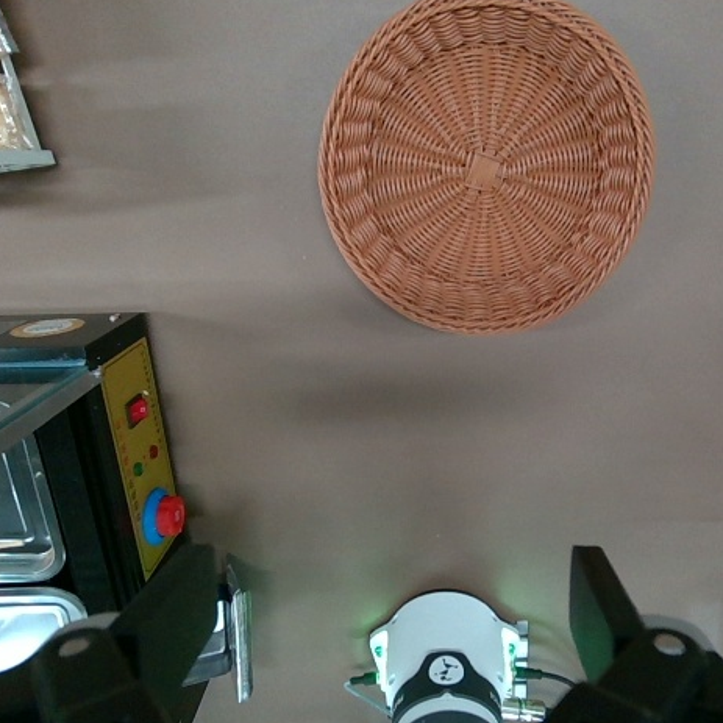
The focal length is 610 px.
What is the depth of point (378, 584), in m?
0.745
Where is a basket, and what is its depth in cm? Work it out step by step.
Position in the image: (486, 174)
Endpoints: (339, 86), (634, 234)
Span in the image = sqrt((634 - 339)**2 + (234 - 86)**2) = 330 px
True span ~ 28.7 cm
Distance = focal length * true span / span in the image = 610 * 28.7 / 330 = 53.1 cm
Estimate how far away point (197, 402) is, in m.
0.659
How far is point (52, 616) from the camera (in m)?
0.584
